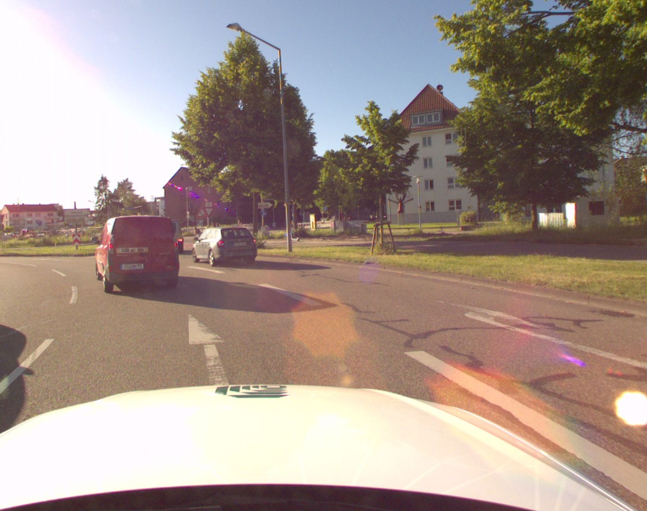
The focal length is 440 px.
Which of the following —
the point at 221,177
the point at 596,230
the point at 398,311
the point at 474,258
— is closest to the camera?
the point at 398,311

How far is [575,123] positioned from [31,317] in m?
11.3

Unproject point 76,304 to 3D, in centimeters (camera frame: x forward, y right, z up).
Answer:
(799, -488, -98)

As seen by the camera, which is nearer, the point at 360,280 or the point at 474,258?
the point at 360,280

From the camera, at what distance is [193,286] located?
10.3m

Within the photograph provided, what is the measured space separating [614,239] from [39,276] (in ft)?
64.8

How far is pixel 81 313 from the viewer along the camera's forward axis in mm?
7160

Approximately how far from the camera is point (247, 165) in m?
21.1

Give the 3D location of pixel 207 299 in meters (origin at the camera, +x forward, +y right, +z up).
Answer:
(8.53, -2.34, -0.87)

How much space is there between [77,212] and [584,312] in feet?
95.5

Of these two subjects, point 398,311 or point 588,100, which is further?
point 588,100

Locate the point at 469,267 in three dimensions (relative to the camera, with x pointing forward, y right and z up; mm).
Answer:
(11973, 3549, -269)

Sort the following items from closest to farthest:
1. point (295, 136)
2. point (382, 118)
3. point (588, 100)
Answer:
point (588, 100) < point (382, 118) < point (295, 136)

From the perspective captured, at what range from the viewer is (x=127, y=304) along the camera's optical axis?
26.2ft

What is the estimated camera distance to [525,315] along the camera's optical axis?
23.6ft

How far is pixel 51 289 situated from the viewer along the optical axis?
32.8ft

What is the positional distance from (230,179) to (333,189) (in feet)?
153

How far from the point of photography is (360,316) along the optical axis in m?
6.99

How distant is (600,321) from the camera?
694cm

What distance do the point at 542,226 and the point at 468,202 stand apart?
3499 cm

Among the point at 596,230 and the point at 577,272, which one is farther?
the point at 596,230

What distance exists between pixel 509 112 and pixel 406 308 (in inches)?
642

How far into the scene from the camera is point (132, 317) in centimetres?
687
